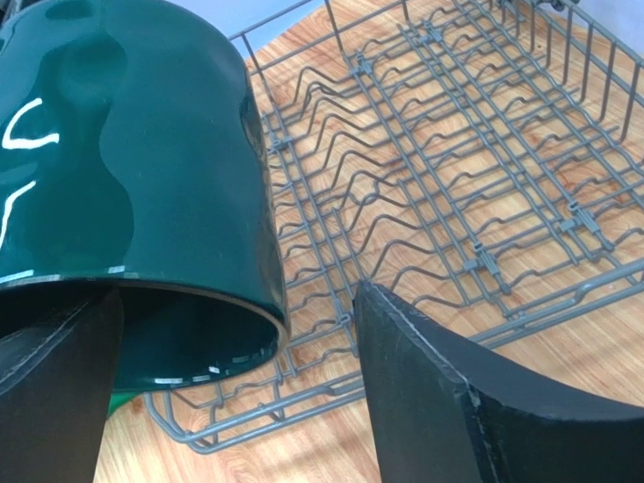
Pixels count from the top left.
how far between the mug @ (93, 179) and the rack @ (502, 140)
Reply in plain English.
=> approx 51.3 centimeters
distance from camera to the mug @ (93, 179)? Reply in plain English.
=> Looks like 11.0 centimeters.
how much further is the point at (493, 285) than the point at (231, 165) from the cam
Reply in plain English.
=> It's 36.8 centimeters deeper.
